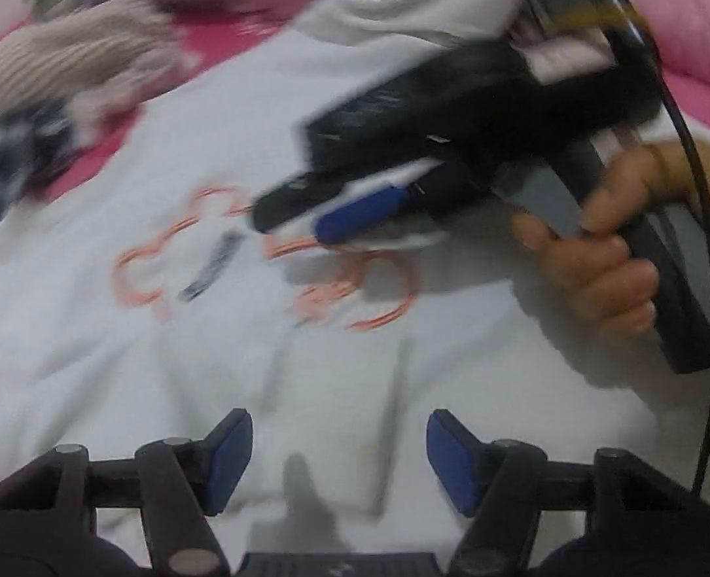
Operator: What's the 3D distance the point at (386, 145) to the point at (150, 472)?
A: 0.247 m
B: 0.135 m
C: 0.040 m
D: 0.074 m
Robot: B
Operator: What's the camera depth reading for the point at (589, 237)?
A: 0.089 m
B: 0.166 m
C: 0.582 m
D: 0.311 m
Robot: B
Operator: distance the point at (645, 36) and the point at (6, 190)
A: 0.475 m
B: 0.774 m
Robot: A
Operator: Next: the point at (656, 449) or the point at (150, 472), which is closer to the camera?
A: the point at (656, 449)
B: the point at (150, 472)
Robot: B
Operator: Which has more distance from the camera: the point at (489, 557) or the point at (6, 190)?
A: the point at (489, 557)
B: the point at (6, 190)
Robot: B
